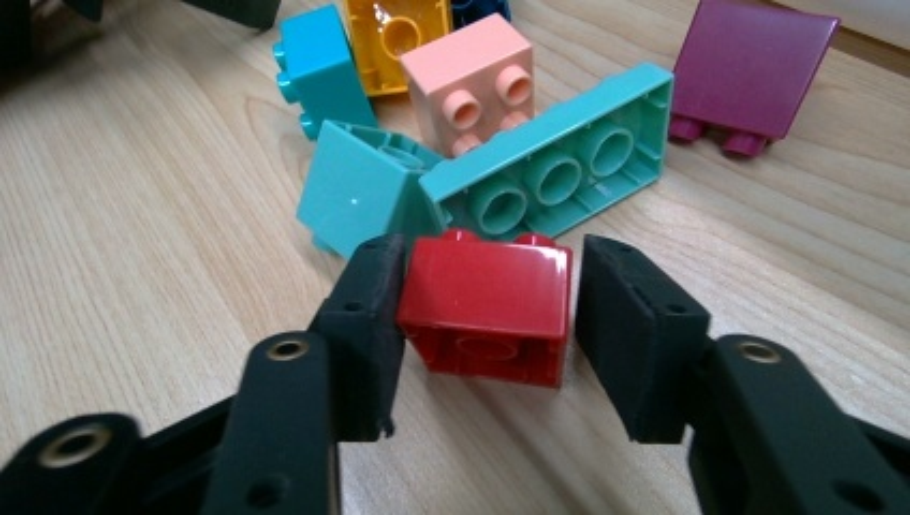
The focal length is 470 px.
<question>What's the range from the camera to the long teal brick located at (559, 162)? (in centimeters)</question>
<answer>11.0 cm</answer>
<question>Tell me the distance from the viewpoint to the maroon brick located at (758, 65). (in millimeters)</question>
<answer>116 mm</answer>
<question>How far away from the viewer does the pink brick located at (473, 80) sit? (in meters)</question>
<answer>0.122 m</answer>
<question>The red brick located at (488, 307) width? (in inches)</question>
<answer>1.2 in</answer>
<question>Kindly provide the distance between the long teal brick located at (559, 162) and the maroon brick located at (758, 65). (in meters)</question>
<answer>0.058 m</answer>
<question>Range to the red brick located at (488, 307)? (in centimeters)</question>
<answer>8.0 cm</answer>
